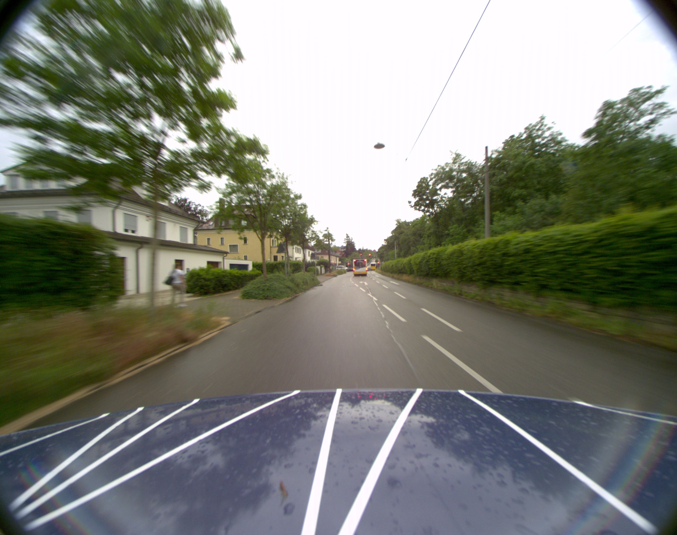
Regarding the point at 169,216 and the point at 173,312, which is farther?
the point at 169,216

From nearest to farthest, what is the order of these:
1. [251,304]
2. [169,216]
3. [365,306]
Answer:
[365,306] < [251,304] < [169,216]

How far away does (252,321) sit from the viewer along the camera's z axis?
25.7 feet

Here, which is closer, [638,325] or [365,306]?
[638,325]

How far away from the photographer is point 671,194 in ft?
34.6

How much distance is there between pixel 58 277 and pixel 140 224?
1351 cm

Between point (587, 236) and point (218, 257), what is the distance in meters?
26.0

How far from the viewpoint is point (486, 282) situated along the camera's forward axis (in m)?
10.4

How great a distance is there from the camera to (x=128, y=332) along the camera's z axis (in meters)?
4.73

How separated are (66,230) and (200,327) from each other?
4.89m

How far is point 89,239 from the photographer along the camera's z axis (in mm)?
6830

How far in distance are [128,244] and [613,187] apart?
26947mm

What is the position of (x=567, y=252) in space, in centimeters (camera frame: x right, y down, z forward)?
(607, -46, 633)

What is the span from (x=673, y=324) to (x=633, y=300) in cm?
77

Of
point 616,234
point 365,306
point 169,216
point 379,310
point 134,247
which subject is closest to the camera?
point 616,234

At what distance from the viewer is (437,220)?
119 ft

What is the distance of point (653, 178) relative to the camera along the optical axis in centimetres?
1134

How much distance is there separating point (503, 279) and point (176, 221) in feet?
77.4

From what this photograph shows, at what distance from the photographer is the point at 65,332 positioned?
4.07 meters

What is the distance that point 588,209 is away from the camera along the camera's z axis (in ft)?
40.0

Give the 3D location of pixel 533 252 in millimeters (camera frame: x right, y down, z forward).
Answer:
(6056, -564, 7447)

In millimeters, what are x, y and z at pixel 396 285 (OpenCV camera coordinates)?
(5065, 1363, 21130)

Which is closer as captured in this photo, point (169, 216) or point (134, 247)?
point (134, 247)
